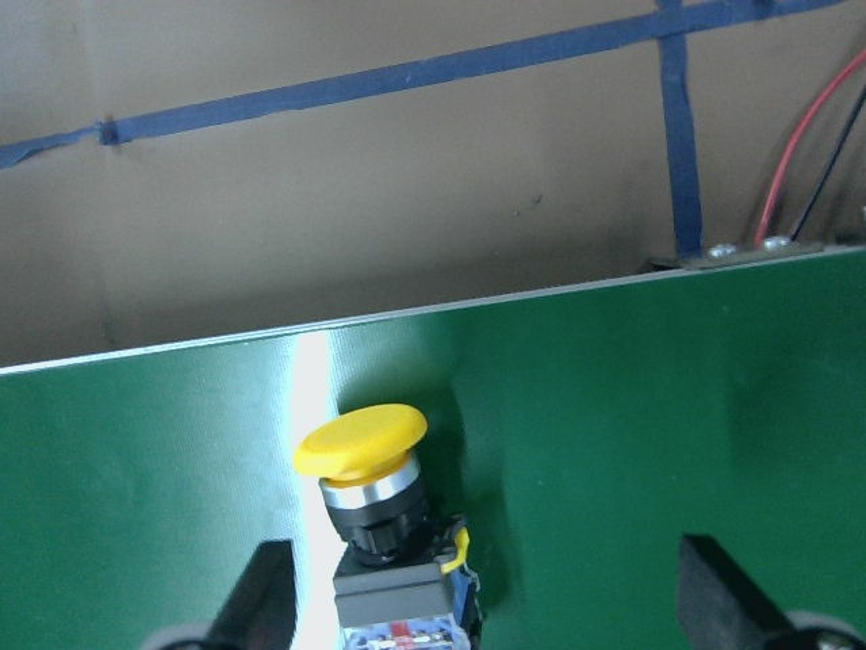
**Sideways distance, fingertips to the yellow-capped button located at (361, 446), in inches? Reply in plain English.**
Seen from the wrist camera, the yellow-capped button located at (361, 446) is offset from the fingertips by 1.3 inches to the left.

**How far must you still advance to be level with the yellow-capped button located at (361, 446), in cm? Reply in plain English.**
Counting only the direction the gripper points, the yellow-capped button located at (361, 446) is ahead of the jaw tips by 1.4 centimeters.

